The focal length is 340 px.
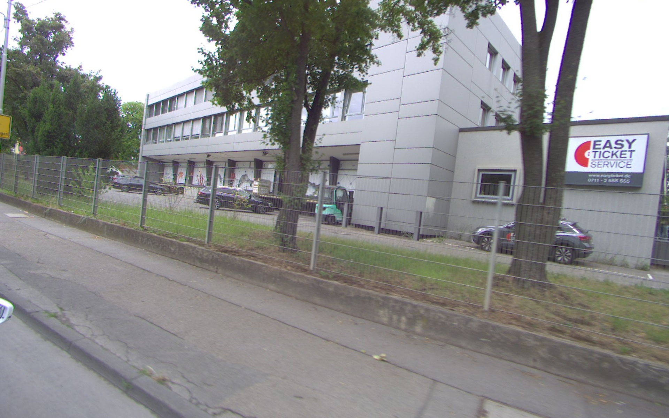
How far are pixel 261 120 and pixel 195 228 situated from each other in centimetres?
321

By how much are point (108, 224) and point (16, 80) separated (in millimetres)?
16232

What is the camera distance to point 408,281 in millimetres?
4936

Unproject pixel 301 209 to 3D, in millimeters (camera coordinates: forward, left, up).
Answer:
(6277, 621, 163)

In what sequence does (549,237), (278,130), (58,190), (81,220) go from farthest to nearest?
(58,190)
(81,220)
(278,130)
(549,237)

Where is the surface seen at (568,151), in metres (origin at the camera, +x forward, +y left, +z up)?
(5.11, -3.46, 0.95)

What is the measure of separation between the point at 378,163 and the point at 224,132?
18.7m

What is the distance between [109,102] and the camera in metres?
13.9

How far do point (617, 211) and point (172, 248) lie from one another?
15517 mm

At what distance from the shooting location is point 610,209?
13.4 metres

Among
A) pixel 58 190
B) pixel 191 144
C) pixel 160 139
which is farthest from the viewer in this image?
pixel 160 139

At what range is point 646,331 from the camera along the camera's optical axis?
4001mm

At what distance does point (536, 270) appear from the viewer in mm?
5001

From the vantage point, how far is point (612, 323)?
13.2 ft

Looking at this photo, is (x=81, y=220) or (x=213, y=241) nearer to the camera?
(x=213, y=241)

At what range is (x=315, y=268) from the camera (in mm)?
5331

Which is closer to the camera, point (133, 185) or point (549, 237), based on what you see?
point (549, 237)

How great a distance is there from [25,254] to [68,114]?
1034 centimetres

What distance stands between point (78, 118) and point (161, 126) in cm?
3179

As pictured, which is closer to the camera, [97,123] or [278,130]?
[278,130]

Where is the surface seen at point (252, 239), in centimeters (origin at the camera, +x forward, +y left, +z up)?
(729, 176, -43)

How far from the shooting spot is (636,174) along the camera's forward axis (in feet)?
42.0

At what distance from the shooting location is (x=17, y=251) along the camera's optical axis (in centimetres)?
617
